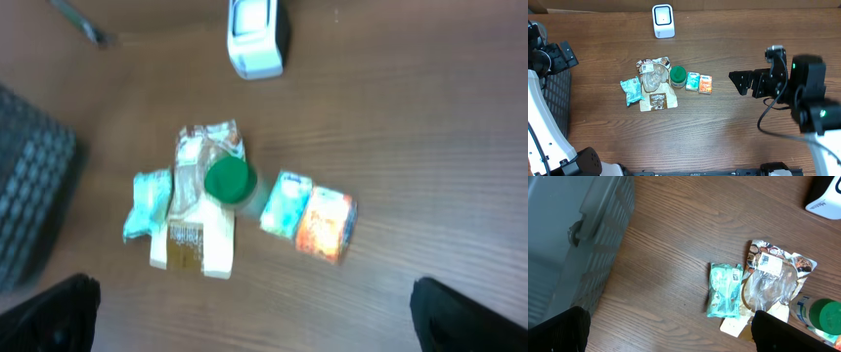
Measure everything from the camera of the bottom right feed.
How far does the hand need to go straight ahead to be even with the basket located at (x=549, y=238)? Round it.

28 cm.

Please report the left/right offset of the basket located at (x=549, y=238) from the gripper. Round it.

Left 26 cm.

